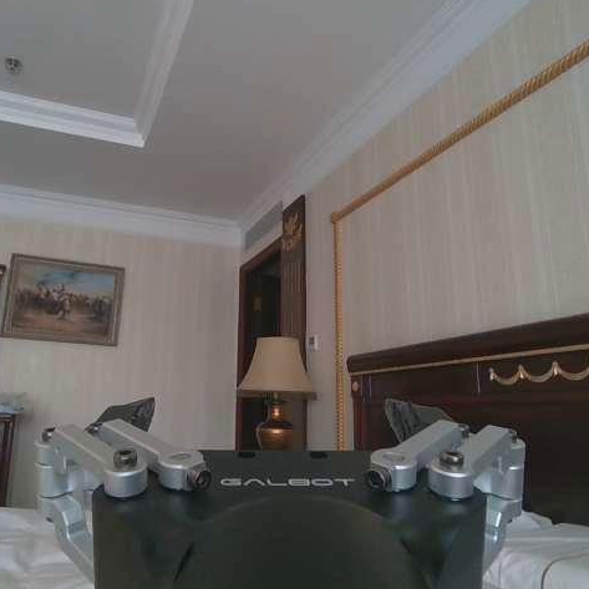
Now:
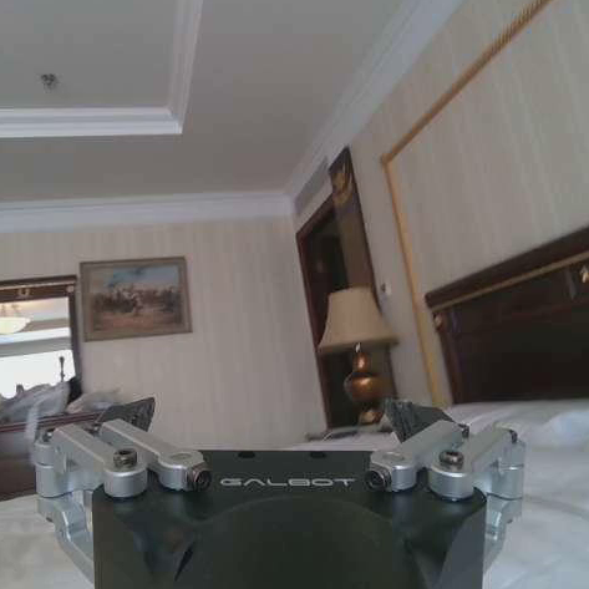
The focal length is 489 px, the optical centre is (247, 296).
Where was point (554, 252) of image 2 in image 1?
[469, 347]
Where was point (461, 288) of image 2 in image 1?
[381, 360]
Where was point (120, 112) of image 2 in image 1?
[83, 113]
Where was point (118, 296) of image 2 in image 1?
[47, 296]
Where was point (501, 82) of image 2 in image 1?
[450, 174]
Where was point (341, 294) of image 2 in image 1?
[269, 339]
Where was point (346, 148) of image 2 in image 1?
[303, 196]
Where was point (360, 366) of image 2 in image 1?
[275, 415]
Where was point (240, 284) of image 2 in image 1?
[176, 307]
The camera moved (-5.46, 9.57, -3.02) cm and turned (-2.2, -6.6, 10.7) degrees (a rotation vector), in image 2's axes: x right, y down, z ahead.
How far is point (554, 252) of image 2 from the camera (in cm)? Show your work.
Same point in image 1: (469, 347)
Lens distortion: small
With the camera's turn undone = (469, 347) rotated by (2.2, 6.6, -10.7) degrees = (545, 281)
Disparity in y = 281 - 252 = 29 px
Pixels from centre = 281 - 296 = -15 px
Depth = (focal length * move down - pixels from centre * move ahead) / disparity = (489 * 9.57 - (-15) * (-3.02)) / 29 = (4679.73 - 45.3) / 29 = 4634.43 / 29 = 159.8 cm
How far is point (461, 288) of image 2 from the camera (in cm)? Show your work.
Same point in image 1: (381, 360)
Lens distortion: small
With the camera's turn undone = (381, 360) rotated by (2.2, 6.6, -10.7) degrees = (451, 311)
Disparity in y = 311 - 288 = 23 px
Pixels from centre = 311 - 296 = 15 px
Depth = (focal length * move down - pixels from centre * move ahead) / disparity = (489 * 9.57 - 15 * (-3.02)) / 23 = (4679.73 - (-45.3)) / 23 = 4725.03 / 23 = 205.4 cm
